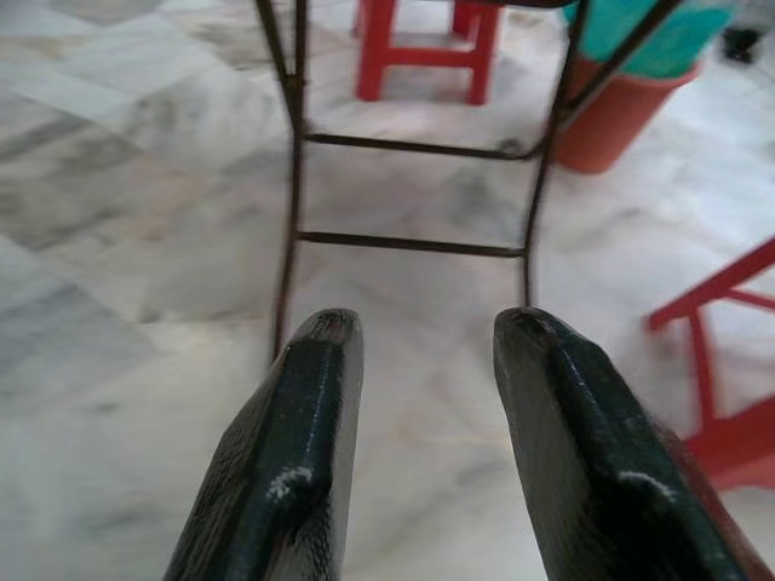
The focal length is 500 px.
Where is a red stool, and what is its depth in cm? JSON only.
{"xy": [375, 21], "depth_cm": 95.3}
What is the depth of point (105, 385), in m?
0.795
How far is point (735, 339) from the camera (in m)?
0.907
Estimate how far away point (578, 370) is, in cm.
7.1
